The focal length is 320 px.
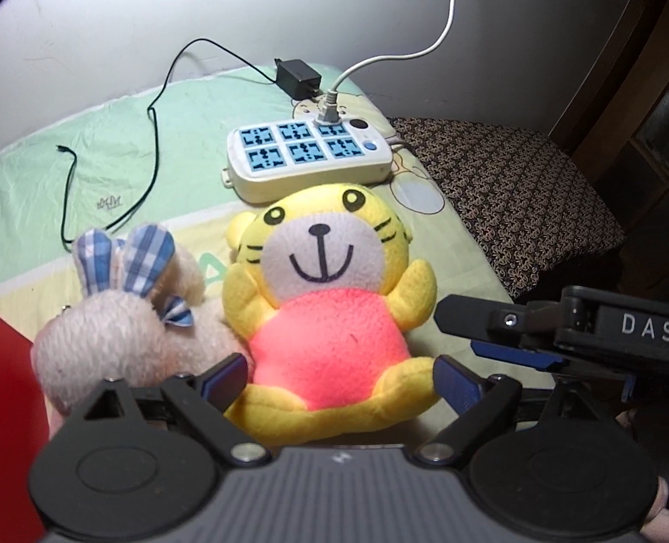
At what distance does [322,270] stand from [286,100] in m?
0.340

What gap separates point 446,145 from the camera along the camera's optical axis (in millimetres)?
652

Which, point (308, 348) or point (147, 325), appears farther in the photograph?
point (308, 348)

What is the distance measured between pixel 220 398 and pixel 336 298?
0.092 meters

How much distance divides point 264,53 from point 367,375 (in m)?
0.530

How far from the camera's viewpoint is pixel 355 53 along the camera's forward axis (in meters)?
0.509

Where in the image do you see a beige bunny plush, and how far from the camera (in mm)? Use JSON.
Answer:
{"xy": [131, 321], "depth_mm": 125}

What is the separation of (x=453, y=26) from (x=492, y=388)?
0.721 m

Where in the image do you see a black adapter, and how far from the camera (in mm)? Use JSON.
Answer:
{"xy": [298, 79], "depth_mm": 389}

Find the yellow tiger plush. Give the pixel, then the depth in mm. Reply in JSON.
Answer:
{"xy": [330, 326], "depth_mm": 178}

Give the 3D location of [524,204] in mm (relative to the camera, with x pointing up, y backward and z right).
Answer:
(148, -601, 409)

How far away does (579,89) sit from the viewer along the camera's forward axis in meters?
0.757

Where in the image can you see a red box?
[10, 425]

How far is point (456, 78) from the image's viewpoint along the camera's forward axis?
630 mm

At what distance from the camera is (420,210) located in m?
0.335

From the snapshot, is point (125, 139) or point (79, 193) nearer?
point (79, 193)

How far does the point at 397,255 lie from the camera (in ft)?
0.654

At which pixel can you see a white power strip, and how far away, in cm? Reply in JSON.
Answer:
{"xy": [308, 159], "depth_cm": 30.0}

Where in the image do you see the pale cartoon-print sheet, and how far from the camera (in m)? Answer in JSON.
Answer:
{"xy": [118, 165], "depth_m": 0.305}

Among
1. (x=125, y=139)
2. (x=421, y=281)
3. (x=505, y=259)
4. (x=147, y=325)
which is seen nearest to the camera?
(x=147, y=325)

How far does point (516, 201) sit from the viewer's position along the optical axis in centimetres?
59.8

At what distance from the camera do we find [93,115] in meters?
0.354

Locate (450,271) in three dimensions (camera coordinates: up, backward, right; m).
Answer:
(0.000, -0.298, 0.112)
